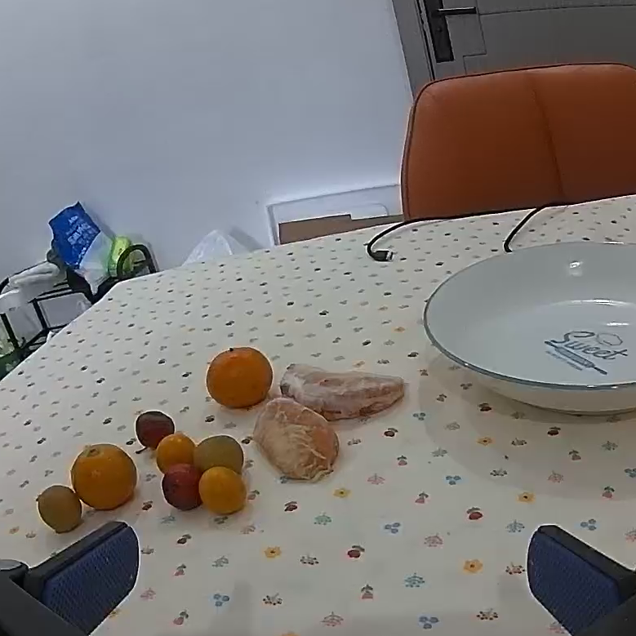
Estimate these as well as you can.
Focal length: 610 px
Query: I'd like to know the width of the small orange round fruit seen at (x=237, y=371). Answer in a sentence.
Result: The small orange round fruit seen at (x=237, y=371) is approximately 0.044 m in width.
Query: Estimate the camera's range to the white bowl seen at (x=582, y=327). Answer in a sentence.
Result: The white bowl seen at (x=582, y=327) has a depth from the camera of 0.383 m.
